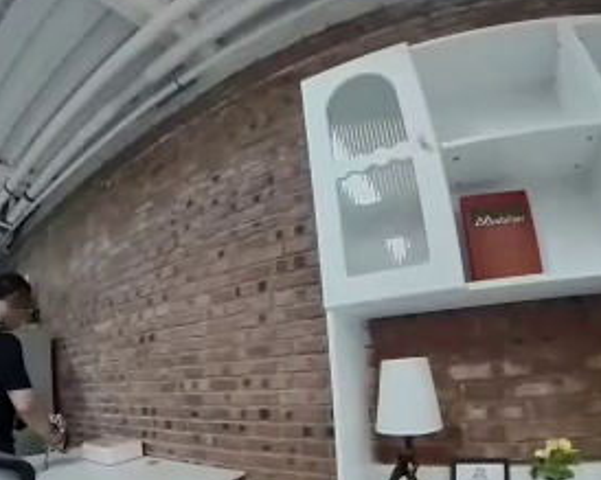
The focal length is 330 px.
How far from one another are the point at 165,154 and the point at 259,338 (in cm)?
124.0

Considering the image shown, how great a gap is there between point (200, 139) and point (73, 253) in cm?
135.9

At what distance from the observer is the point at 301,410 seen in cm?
103.6

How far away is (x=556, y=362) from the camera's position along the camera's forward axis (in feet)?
2.442

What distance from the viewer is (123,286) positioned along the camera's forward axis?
5.687 ft

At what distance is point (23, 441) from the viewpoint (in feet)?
4.569

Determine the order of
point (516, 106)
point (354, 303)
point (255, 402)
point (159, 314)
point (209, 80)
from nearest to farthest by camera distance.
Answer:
point (354, 303), point (516, 106), point (255, 402), point (159, 314), point (209, 80)

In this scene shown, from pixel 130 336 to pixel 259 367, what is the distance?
2.879 feet

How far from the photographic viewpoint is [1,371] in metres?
0.906

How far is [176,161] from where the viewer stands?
1780 millimetres

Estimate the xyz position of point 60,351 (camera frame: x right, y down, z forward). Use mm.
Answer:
(-1769, 709, 1999)

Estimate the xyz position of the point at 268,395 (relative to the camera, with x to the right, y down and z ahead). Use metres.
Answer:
(-0.115, 0.560, 1.110)

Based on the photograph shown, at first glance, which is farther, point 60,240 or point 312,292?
point 60,240

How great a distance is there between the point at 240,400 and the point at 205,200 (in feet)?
3.028

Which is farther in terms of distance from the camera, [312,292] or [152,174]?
[152,174]

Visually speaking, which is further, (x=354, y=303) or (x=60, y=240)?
(x=60, y=240)

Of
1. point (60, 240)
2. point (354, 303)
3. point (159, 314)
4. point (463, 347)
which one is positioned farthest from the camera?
point (60, 240)

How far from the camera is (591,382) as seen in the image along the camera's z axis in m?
0.683

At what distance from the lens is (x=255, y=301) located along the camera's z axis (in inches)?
49.68

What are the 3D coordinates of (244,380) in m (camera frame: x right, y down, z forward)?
(-0.215, 0.528, 1.177)

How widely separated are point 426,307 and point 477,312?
17.6 centimetres

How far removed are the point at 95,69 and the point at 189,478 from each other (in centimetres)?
245.5

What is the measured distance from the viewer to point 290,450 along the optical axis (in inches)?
39.57
